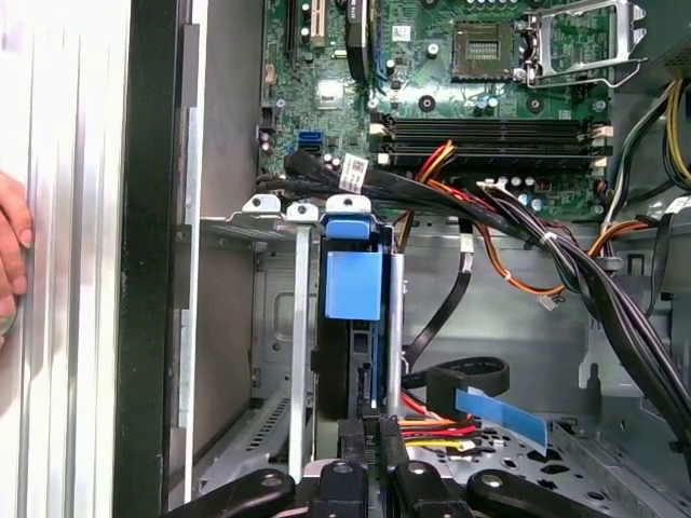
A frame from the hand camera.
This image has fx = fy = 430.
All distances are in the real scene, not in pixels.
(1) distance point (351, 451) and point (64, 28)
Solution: ~402 mm
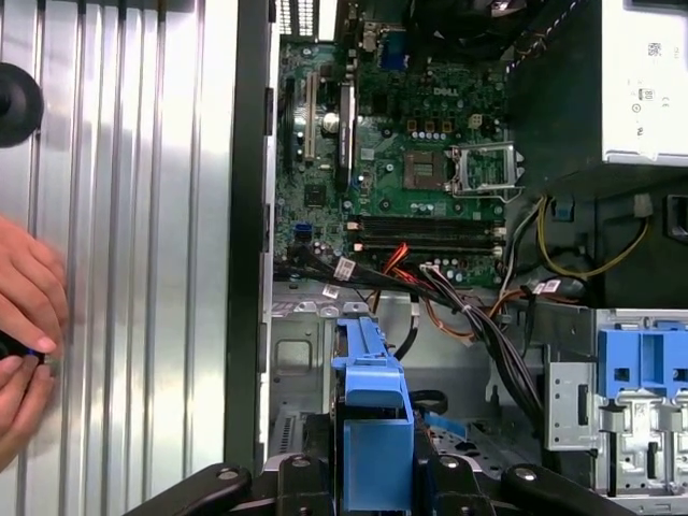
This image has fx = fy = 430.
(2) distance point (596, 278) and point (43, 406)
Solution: ~557 mm
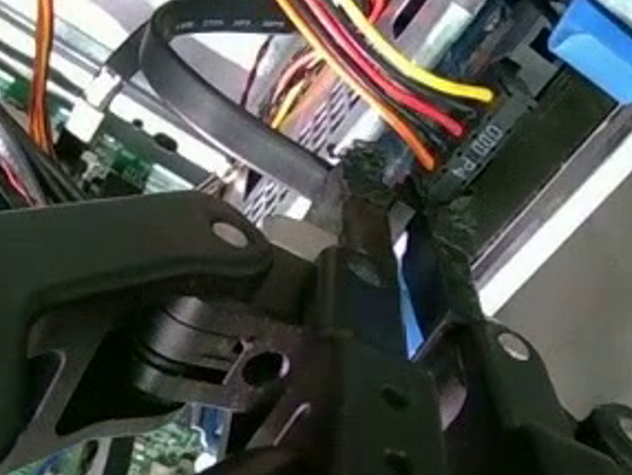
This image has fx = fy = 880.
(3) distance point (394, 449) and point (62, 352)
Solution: ~36 mm
